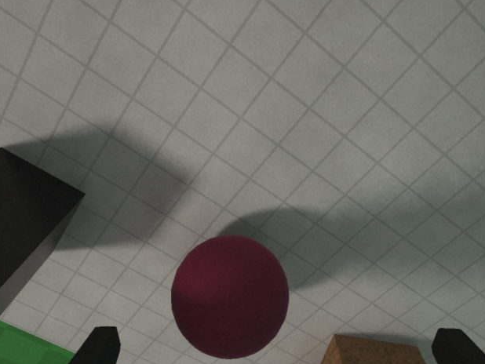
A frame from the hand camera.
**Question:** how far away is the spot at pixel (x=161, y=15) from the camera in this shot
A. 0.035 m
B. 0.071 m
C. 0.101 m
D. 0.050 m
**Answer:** C

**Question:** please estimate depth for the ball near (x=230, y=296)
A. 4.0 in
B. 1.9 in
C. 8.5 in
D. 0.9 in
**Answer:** A

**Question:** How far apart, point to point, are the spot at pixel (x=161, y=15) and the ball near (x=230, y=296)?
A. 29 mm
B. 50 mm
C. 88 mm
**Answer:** C

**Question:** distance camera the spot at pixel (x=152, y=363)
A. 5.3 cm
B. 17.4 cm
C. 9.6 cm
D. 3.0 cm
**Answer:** B

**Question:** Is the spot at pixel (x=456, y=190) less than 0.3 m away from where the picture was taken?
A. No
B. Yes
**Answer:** B

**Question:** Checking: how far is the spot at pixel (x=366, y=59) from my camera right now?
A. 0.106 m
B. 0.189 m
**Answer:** A

